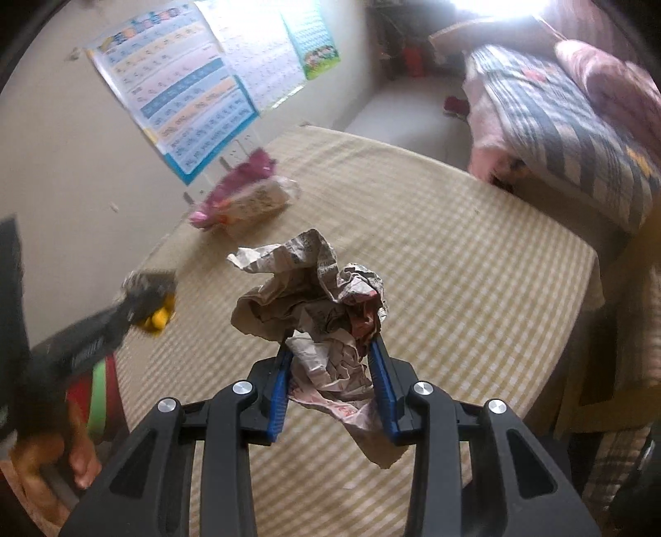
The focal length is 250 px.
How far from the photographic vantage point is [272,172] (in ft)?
1.015

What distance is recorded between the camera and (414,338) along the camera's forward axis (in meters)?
0.186

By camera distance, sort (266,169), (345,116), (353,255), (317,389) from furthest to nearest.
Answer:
(345,116) > (266,169) > (353,255) > (317,389)

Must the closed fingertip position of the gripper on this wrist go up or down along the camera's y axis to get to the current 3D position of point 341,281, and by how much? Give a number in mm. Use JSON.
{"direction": "up", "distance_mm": 35}

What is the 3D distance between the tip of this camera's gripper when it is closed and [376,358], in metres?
0.038

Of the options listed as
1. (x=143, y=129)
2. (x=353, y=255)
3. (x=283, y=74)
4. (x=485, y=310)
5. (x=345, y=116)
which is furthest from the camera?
(x=345, y=116)

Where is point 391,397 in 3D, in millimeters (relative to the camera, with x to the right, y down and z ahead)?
(20, 39, 75)

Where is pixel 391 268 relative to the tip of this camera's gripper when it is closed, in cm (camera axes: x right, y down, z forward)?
(5.3, -4.5, 9.5)

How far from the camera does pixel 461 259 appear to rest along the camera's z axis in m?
0.206

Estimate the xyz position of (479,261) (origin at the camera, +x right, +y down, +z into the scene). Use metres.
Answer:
(0.133, -0.015, 0.199)

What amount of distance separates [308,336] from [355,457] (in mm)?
118

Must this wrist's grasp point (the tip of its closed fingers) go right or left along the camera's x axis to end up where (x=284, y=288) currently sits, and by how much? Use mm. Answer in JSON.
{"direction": "left", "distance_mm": 22}

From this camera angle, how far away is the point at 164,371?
24.0 cm

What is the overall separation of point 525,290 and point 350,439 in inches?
7.35

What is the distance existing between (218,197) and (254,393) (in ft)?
1.004

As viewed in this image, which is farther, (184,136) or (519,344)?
(184,136)

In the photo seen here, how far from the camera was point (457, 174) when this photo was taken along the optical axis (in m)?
0.260

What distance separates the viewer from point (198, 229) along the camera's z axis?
359mm

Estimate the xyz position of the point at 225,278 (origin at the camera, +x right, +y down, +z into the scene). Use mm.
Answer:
(-124, 1, 282)

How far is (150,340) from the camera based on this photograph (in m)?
0.273

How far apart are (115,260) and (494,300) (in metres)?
0.751

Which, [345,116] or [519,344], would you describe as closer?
[519,344]

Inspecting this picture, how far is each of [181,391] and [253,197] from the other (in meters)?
0.237

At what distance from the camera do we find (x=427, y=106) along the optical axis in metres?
1.232

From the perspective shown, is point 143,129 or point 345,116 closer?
point 143,129

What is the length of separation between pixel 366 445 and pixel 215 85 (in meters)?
0.913

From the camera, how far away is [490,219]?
8.56 inches
